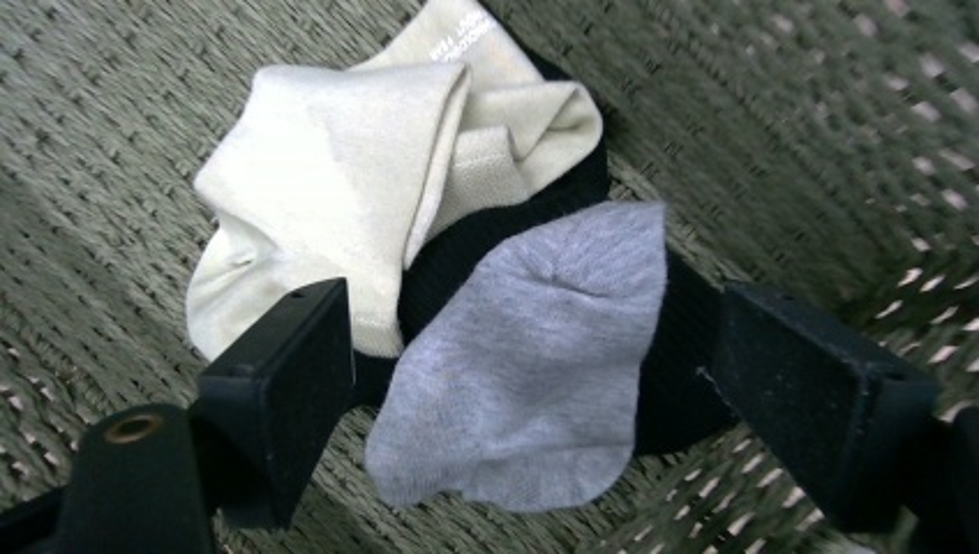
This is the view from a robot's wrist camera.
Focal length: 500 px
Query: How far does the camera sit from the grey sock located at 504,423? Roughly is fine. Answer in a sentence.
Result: From the lens, the grey sock located at 504,423 is about 6 inches away.
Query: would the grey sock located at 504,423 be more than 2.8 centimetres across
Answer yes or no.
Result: Yes
